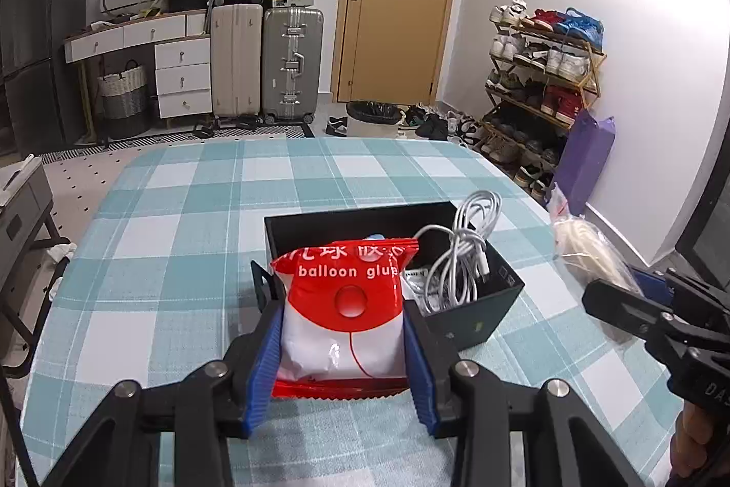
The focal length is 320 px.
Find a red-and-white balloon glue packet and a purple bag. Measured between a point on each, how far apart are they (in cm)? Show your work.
Red-and-white balloon glue packet: at (343, 340), depth: about 10.3 cm
Purple bag: at (591, 139), depth: about 100.3 cm
Offset across the image: about 114.3 cm
Depth offset = 100.3 - 10.3 = 90.0 cm
Total distance = sqrt(offset across the image^2 + depth offset^2) = sqrt(114.3^2 + 90.0^2) = 145.5 cm
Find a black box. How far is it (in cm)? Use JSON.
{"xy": [468, 324], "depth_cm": 21.0}
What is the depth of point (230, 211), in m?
0.37
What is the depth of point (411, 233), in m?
0.28
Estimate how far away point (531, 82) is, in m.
1.37
